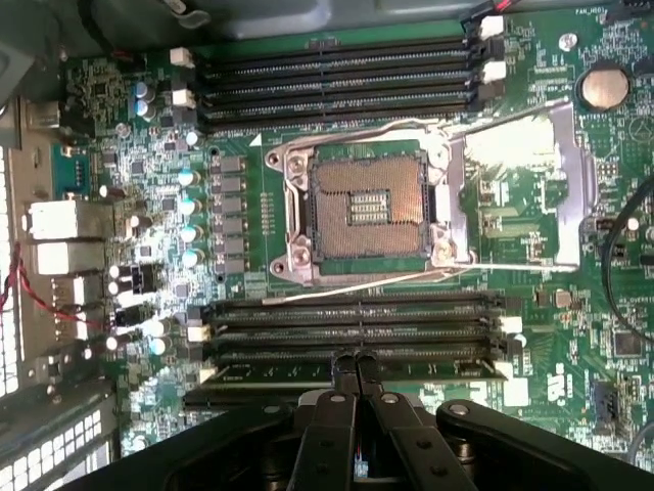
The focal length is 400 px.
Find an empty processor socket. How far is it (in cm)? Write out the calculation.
Location: (367, 207)
Opposite edges: (313, 212), (428, 204)
Apparent size = √((428 − 313)² + (212 − 204)²) = 115 px
Real size ≈ 5.7 cm
Distance from the camera = focal length × real size / apparent size = 400 × 5.7 / 115 = 19.8 cm
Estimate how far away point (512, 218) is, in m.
0.195
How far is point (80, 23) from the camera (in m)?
0.183
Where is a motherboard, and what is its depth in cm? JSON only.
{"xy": [113, 154], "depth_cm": 21.5}
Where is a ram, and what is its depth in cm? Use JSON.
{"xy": [315, 372], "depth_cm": 19.8}
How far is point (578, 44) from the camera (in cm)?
19.0
